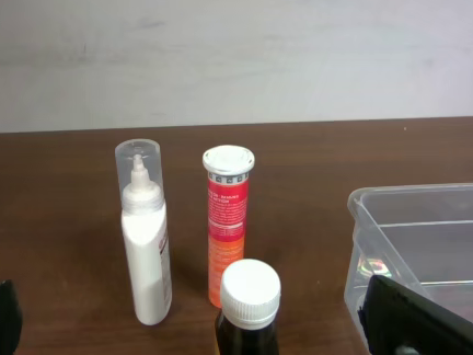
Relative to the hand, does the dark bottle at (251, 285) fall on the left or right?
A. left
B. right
B
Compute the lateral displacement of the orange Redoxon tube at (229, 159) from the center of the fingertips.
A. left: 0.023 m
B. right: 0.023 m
B
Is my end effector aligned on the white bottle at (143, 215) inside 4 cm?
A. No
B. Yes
A
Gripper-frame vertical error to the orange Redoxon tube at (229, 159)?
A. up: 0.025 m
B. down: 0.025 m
B
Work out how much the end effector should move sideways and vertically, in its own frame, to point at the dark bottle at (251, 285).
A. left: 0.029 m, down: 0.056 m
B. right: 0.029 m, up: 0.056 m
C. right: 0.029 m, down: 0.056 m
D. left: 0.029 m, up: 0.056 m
C
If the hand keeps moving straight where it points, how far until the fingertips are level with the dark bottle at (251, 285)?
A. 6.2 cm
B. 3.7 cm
A
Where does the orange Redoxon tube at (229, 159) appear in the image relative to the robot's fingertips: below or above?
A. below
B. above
B
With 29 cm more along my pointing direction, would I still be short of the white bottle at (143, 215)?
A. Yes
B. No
B
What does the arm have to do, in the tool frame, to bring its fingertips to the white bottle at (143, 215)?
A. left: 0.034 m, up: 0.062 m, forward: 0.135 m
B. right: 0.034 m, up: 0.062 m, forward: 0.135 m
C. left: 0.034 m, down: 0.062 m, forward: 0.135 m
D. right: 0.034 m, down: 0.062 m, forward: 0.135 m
C
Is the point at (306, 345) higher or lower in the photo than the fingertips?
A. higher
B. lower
B
